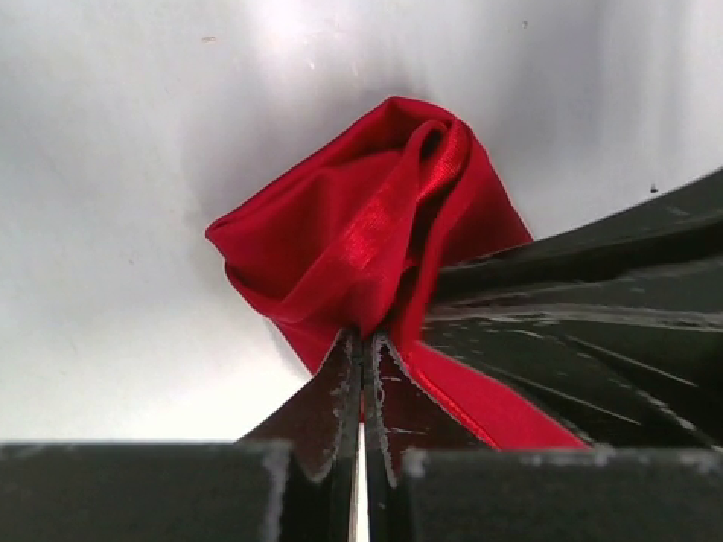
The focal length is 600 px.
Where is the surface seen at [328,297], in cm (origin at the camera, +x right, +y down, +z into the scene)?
(-0.8, 0.6, 13.7)

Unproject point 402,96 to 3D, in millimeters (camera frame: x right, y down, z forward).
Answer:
(11, -48, 164)

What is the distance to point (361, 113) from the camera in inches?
6.34

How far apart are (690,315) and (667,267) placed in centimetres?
1.4

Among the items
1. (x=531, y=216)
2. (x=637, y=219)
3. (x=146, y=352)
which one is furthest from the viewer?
(x=531, y=216)

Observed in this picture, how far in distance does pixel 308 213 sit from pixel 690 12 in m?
0.151

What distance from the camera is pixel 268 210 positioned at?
0.144m

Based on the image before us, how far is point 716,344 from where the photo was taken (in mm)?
128

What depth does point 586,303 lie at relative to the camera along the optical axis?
128mm

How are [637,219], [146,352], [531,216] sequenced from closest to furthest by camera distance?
[637,219] < [146,352] < [531,216]

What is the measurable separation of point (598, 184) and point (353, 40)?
4.08 inches

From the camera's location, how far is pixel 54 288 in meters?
0.145

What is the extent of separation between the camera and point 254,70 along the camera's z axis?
146mm

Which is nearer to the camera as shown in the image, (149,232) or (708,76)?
(149,232)

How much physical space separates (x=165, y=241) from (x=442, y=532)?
13.4cm

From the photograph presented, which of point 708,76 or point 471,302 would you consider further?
point 708,76

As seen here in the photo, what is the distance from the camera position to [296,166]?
0.503ft

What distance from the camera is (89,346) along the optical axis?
0.154 metres

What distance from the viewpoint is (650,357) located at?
0.442 feet

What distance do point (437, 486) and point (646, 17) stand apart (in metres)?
0.200

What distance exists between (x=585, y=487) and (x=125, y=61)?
13.4 cm

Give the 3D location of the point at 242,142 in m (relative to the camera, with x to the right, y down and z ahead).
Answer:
(-0.030, -0.033, 0.151)

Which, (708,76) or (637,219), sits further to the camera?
(708,76)
